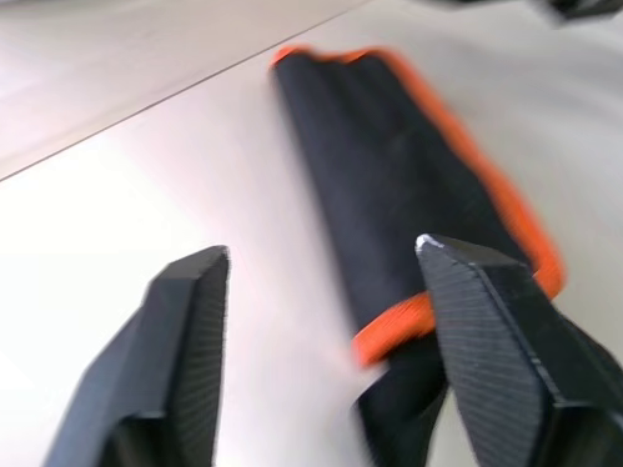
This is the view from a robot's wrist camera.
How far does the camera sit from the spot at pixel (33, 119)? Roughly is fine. approx. 22 cm
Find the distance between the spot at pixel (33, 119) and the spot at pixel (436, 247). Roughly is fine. approx. 21 cm
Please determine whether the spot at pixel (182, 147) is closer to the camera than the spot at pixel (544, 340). no
